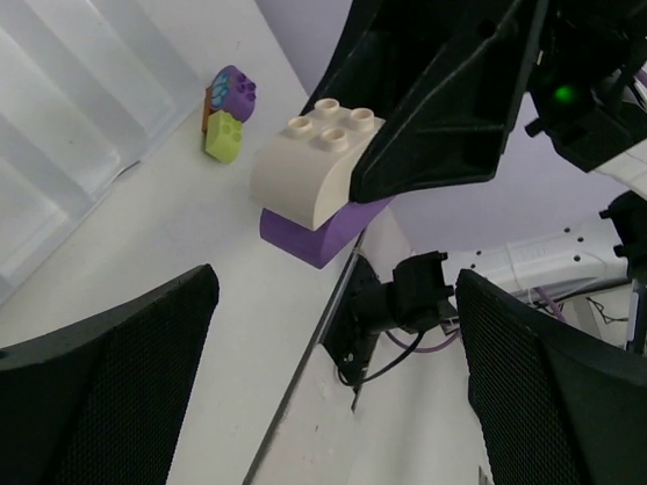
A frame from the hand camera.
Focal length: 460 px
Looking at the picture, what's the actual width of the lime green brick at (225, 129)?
3.5 centimeters
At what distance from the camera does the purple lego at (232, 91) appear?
48.7 centimeters
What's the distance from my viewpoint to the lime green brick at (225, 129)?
47.9 centimeters
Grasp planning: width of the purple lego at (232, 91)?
5.4 centimeters
